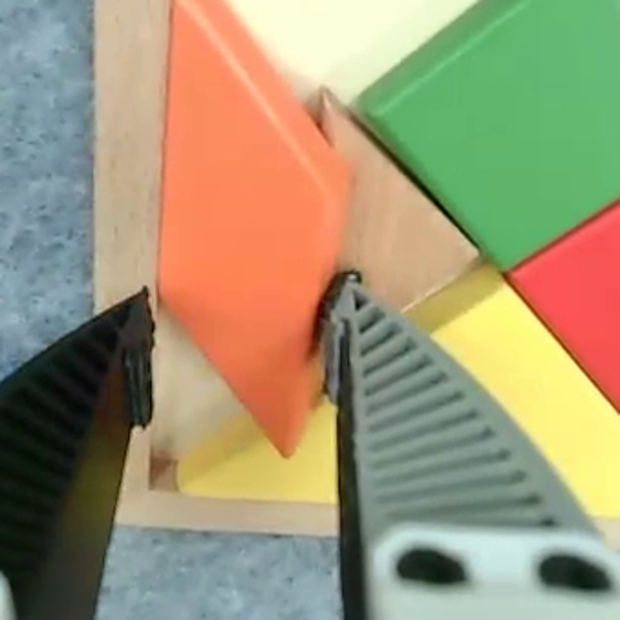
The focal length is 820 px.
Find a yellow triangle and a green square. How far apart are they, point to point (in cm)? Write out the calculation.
Yellow triangle: at (478, 317), depth ≈ 12.8 cm
Green square: at (551, 97), depth ≈ 11.2 cm
Offset in the image plane ≈ 3.2 cm
Depth offset = 12.8 - 11.2 = 1.6 cm
Distance = √(offset in the image plane² + depth offset²) = √(3.2² + 1.6²) = 3.6 cm
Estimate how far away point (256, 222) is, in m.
0.12
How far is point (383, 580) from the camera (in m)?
0.07
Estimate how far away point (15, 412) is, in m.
0.10
